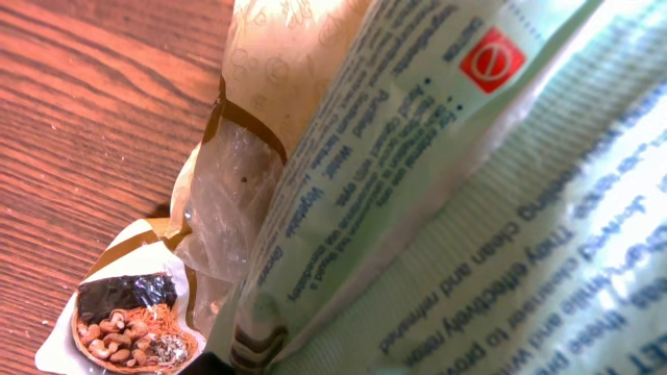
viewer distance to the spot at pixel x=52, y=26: 12.5cm.
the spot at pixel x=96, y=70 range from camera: 12.7cm.
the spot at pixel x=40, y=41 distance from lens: 12.6cm.
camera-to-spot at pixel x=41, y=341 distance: 14.3cm.
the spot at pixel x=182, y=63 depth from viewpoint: 12.7cm.
